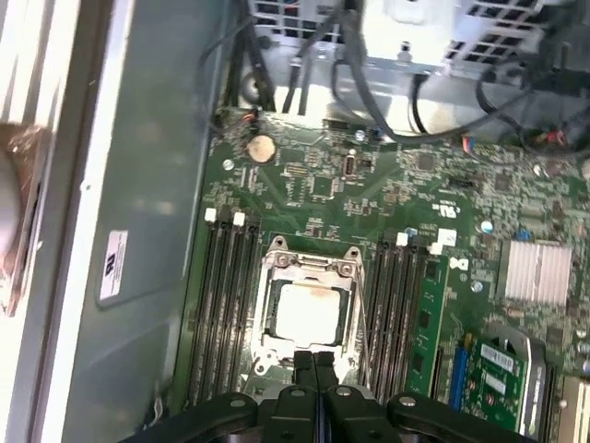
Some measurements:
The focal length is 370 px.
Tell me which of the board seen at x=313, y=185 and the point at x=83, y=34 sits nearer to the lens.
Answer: point at x=83, y=34
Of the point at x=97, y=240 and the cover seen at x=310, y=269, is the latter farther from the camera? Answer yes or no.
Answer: Yes.
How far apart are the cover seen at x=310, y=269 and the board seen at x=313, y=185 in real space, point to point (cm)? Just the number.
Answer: 6.2
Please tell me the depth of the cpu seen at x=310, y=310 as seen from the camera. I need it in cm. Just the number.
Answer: 26.1
